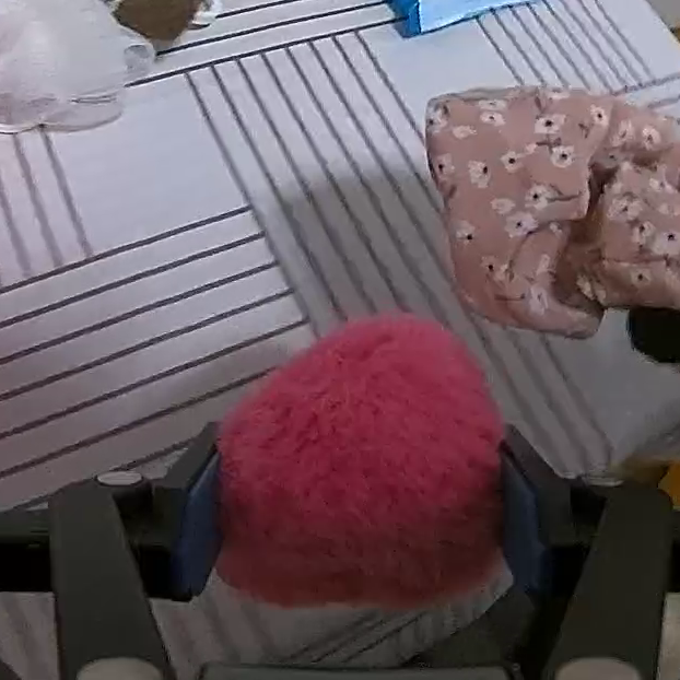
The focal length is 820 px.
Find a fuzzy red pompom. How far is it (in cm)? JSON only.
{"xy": [360, 464], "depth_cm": 12.7}
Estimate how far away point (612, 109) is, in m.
0.17
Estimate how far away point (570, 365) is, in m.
0.26
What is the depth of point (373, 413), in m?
0.13
